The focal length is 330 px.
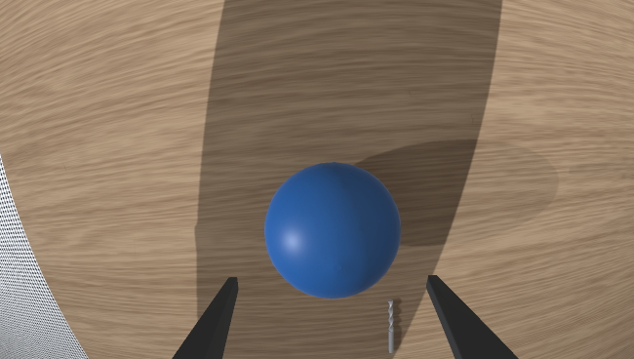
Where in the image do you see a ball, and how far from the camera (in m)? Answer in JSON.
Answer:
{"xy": [333, 230], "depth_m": 0.126}

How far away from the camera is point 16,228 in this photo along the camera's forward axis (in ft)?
3.540

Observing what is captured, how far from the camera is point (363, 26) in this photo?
160 mm

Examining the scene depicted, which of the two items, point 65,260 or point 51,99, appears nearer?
point 51,99

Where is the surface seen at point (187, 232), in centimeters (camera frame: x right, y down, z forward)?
(-8.2, 3.3, 19.6)

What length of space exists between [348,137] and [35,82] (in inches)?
8.54

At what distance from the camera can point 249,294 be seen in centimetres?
21.0

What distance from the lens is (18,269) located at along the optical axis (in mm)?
1154

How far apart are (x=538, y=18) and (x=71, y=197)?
33.4 centimetres

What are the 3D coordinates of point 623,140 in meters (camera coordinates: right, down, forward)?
(0.243, -0.035, 0.178)

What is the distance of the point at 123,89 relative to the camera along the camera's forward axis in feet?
0.546

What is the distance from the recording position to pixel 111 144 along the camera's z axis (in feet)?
0.580

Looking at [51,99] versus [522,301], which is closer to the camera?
[51,99]

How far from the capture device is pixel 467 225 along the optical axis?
19.7 cm

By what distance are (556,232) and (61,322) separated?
2.003 metres

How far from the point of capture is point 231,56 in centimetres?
16.4

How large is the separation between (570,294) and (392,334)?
17.4cm
